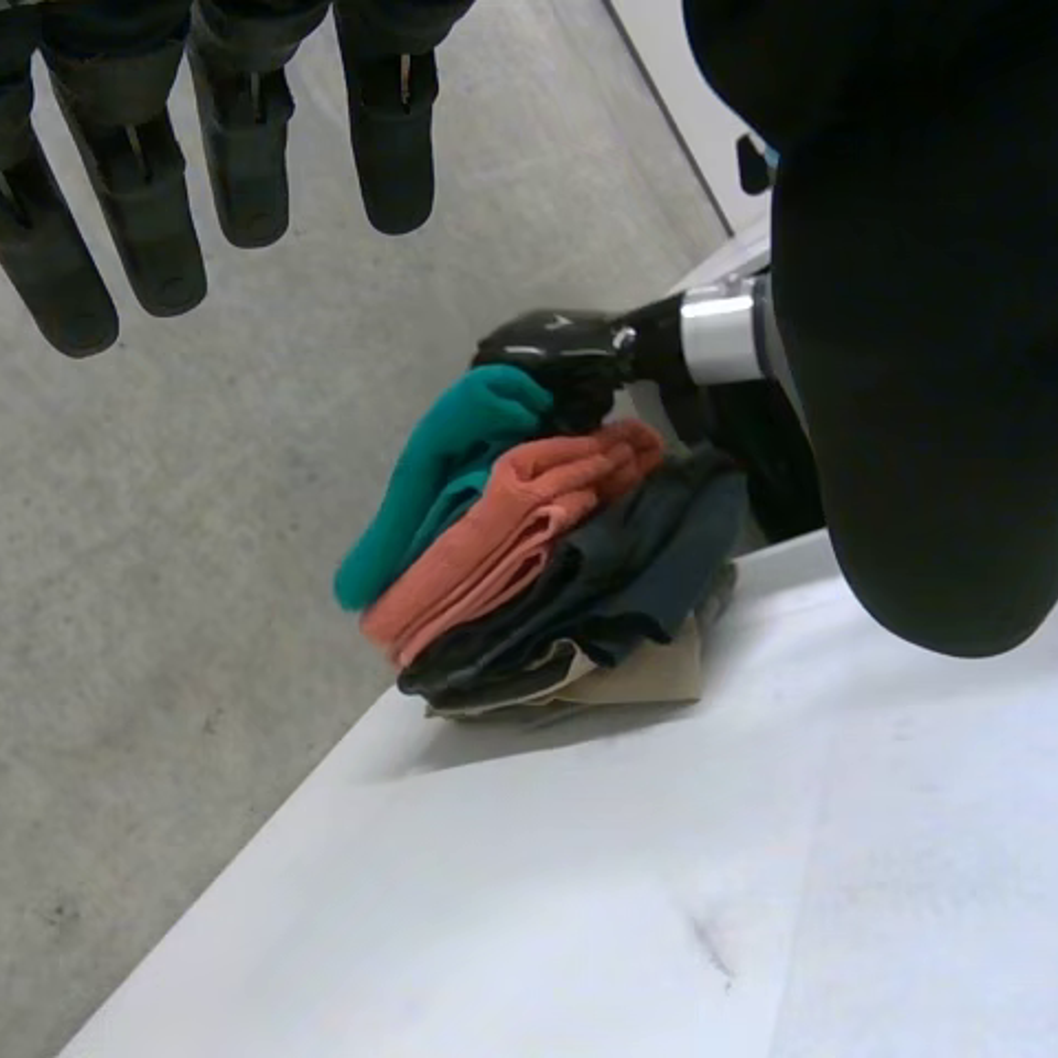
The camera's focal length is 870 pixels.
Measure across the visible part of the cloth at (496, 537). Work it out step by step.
Actual span ≈ 23.5 cm
Endpoints: (380, 644), (622, 422)
Span in the image = √((622 - 380)² + (644 - 422)²) = 328 px
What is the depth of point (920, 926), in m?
0.318
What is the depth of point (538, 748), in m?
0.620
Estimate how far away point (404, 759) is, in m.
0.751
